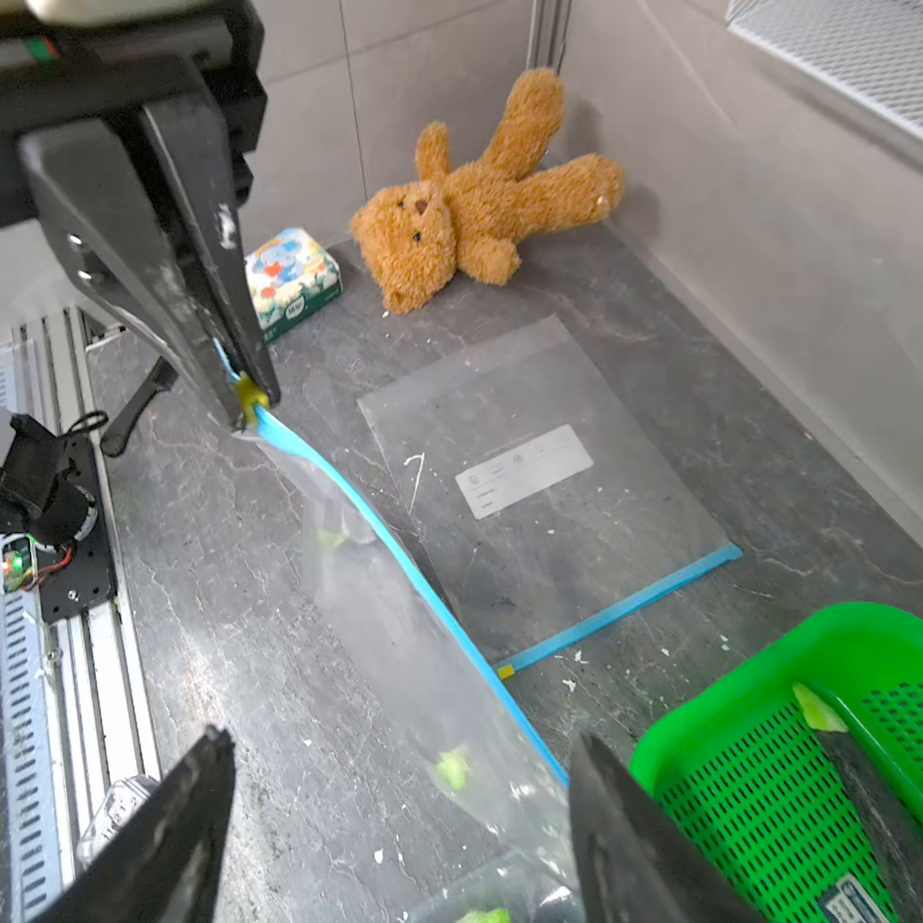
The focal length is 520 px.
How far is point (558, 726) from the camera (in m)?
0.44
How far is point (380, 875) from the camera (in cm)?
39.9
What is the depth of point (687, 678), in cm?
44.5
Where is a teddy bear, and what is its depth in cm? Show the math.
Location: (435, 225)
Edge pixels: (430, 125), (520, 264)
Apparent size = sqrt((520 - 430)^2 + (264 - 125)^2) = 166 px
True size: about 21.0 cm
Distance from the camera = focal length * true size / apparent size = 520 * 21.0 / 166 = 65.8 cm
